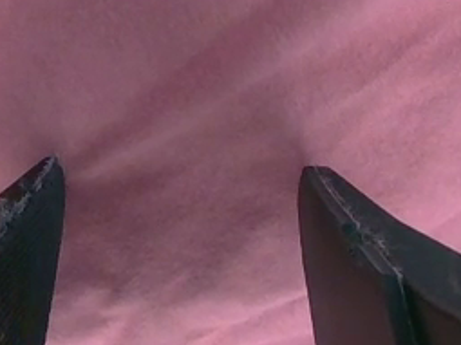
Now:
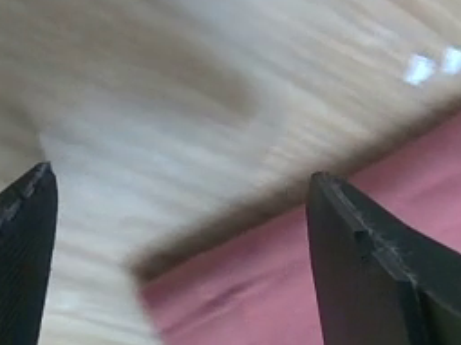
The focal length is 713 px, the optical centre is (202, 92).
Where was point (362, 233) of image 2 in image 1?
on the gripper
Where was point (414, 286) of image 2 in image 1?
on the gripper
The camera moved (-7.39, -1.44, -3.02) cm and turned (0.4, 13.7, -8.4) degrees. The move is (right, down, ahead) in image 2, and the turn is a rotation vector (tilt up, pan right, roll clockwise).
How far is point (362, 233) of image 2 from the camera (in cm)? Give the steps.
Same point in image 1: it moves with the camera, so can't triangulate
Depth ~ 10.4 cm
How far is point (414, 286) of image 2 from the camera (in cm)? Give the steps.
Same point in image 1: it moves with the camera, so can't triangulate
Depth ~ 8.4 cm
